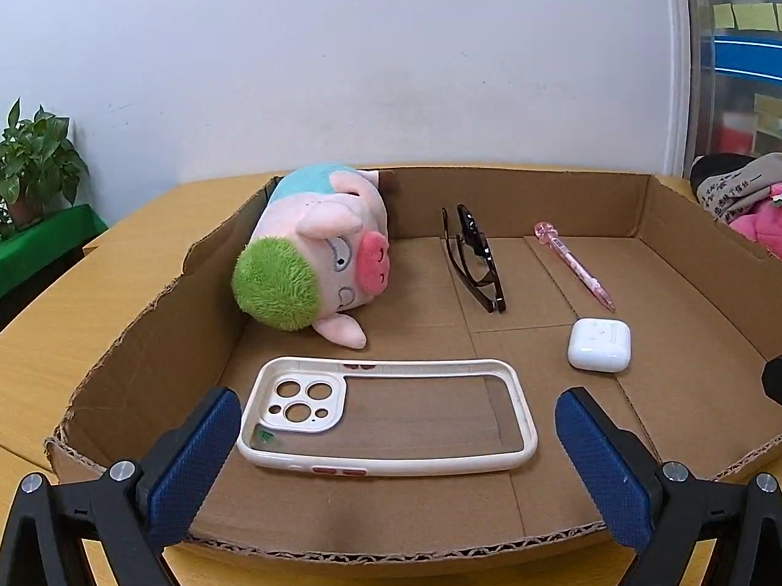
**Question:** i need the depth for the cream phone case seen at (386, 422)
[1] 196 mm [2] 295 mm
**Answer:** 1

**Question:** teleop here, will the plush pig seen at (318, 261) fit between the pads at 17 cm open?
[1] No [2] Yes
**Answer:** 2

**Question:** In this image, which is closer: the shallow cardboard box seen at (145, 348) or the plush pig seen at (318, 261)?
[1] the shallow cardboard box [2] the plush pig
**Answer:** 1

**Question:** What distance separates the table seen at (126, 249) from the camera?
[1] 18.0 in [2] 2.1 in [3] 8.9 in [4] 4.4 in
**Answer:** 1

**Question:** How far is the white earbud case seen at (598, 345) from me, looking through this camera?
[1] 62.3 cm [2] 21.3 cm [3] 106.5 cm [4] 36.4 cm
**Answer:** 2

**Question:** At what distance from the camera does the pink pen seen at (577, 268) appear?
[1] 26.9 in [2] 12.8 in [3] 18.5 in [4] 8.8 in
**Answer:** 2

